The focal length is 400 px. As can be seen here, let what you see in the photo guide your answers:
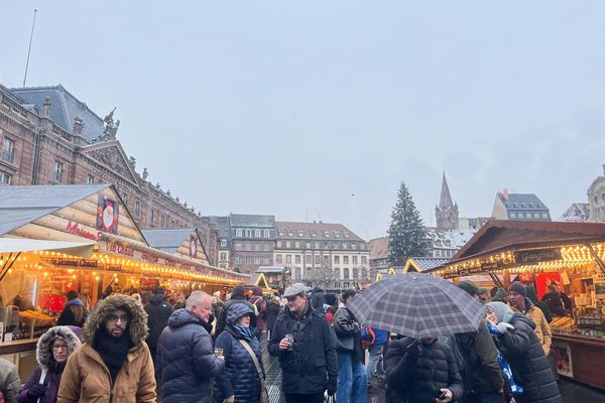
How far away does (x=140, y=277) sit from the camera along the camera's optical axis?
593 inches

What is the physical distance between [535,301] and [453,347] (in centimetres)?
429

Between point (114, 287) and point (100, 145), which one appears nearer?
point (114, 287)

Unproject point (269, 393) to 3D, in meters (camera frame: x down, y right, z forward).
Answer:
(3.87, -0.66, 8.11)

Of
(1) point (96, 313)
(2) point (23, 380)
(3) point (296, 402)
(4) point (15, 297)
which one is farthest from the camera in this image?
(4) point (15, 297)

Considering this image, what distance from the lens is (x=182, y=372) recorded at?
12.3 ft

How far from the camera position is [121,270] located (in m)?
11.6

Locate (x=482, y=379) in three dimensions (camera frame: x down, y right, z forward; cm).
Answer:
(167, 169, 378)

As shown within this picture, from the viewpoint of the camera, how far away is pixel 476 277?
19219 millimetres

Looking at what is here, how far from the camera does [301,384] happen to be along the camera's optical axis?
4574mm

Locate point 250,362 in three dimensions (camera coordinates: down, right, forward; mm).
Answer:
(1736, -561, 4348)

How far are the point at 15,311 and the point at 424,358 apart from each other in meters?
7.45

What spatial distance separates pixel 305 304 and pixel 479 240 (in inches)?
393

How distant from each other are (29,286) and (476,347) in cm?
1021

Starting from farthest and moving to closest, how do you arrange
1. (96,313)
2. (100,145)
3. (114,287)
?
(100,145) > (114,287) > (96,313)

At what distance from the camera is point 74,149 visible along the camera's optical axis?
27.0 metres

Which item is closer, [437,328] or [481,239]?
[437,328]

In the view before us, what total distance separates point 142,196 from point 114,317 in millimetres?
35649

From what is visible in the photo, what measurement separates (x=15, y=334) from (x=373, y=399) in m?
6.64

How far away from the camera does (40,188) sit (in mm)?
11359

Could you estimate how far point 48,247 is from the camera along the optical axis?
6270mm

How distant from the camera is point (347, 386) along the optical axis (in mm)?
6352

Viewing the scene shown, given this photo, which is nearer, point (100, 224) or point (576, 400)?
point (576, 400)
